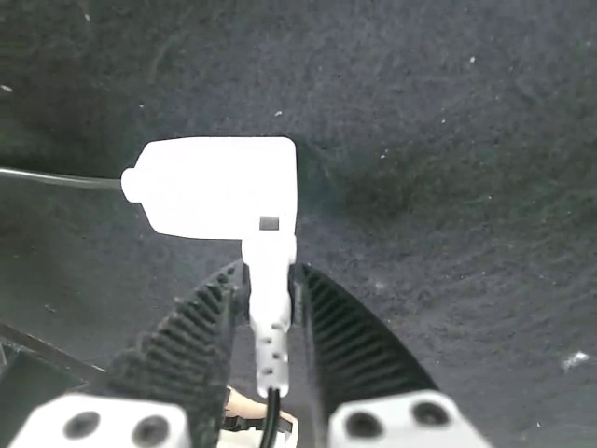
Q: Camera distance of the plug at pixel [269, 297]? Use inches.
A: 4.8
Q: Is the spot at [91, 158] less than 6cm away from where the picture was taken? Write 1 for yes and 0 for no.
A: 0
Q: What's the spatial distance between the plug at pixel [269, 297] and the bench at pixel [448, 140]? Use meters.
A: 0.072
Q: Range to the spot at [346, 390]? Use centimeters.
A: 8.4
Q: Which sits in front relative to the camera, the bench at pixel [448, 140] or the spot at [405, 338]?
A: bench at pixel [448, 140]
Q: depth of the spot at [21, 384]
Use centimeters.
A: 23.8
